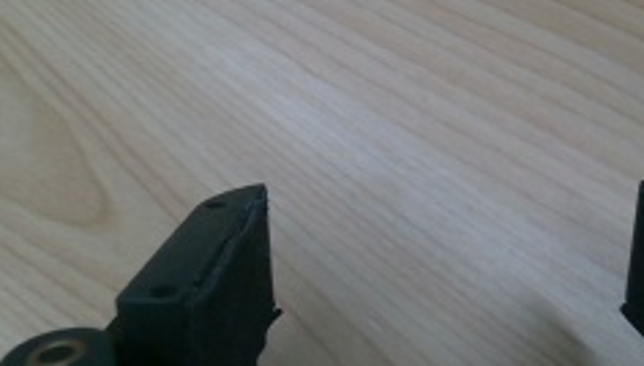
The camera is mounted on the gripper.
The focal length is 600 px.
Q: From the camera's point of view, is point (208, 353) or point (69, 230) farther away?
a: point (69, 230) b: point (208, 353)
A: a
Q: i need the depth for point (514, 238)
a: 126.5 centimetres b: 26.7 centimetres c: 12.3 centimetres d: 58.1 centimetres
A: c
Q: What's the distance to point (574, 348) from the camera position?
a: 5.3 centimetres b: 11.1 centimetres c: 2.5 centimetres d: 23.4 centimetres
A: b
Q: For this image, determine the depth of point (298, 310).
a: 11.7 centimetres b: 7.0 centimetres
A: a
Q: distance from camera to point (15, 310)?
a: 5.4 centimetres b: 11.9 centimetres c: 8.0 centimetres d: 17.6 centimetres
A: b
